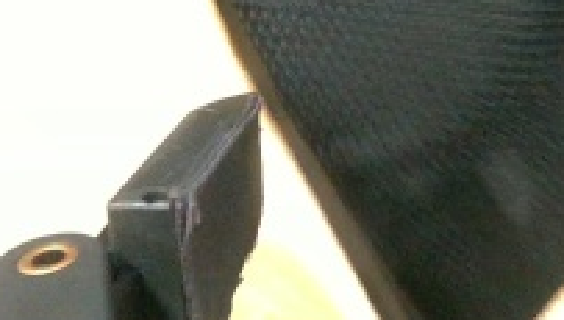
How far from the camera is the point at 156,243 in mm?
72

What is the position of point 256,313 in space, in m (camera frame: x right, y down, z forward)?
(-0.010, 0.069, 0.286)

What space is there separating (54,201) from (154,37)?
0.486 feet

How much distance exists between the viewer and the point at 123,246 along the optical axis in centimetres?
7.4

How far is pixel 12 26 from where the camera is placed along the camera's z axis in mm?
444

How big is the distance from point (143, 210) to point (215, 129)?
0.023 meters

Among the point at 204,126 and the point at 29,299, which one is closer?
the point at 29,299

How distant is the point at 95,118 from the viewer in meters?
0.378

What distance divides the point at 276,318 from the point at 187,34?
9.05 inches

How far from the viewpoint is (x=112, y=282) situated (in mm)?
70

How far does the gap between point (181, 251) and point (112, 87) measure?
34.2 centimetres

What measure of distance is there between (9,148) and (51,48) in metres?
0.094

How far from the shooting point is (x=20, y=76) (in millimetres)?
407

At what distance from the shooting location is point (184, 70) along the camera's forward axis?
0.407 m

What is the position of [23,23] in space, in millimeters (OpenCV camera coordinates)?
(-178, -96, 447)

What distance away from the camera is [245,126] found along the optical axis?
93 mm

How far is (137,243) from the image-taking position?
73mm

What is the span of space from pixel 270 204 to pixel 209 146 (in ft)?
0.802

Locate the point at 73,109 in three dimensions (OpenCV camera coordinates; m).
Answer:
(-0.123, -0.031, 0.384)
